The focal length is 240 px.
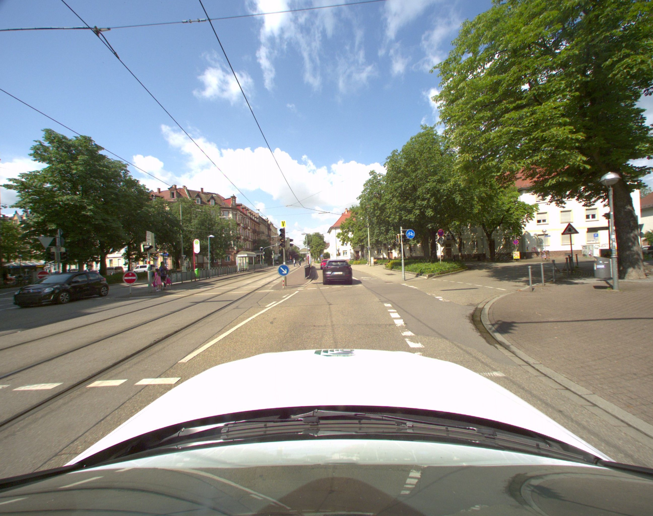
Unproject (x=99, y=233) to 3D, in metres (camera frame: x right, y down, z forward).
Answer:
(-23.68, -2.28, 24.95)

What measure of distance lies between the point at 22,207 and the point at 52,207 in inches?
62.8

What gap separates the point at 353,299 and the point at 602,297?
716 centimetres

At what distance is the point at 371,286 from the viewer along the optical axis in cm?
1286

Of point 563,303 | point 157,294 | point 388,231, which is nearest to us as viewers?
point 563,303

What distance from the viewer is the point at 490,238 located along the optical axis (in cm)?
3688

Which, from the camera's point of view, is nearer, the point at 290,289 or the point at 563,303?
the point at 563,303

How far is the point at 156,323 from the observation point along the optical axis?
6.46 meters

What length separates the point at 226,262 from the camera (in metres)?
63.8

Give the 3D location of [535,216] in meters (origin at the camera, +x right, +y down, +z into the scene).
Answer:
(26.15, -5.02, 31.28)

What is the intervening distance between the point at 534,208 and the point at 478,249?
1144 cm

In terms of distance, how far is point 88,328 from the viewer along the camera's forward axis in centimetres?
628

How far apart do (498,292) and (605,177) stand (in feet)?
15.7

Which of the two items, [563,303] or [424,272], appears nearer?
[563,303]

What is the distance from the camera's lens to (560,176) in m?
7.76

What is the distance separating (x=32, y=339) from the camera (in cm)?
545

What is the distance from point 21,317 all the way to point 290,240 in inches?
413

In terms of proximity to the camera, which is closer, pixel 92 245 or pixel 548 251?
pixel 92 245

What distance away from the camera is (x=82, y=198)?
2234 centimetres

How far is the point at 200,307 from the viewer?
27.8 ft

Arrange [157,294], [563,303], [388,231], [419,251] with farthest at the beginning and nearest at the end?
[419,251], [388,231], [157,294], [563,303]

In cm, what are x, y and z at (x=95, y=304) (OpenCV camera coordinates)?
(-1036, 207, 1075)

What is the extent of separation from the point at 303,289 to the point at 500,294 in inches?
337
